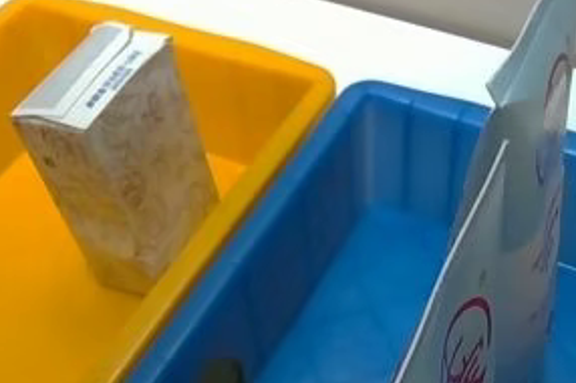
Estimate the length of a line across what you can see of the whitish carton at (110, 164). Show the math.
Physical span ≈ 6.4 cm
Opposite edges: (51, 196), (196, 119)
Span in the image = √((196 − 51)² + (196 − 119)²) = 164 px
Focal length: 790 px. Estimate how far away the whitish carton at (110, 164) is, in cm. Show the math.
Depth = focal length × physical span / span in the image = 790 × 6.4 / 164 = 30.8 cm
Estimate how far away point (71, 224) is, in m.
0.314
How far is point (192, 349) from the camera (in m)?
0.260
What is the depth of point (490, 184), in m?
0.165
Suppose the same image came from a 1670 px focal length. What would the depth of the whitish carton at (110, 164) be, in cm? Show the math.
Depth = focal length × physical span / span in the image = 1670 × 6.4 / 164 = 65.2 cm
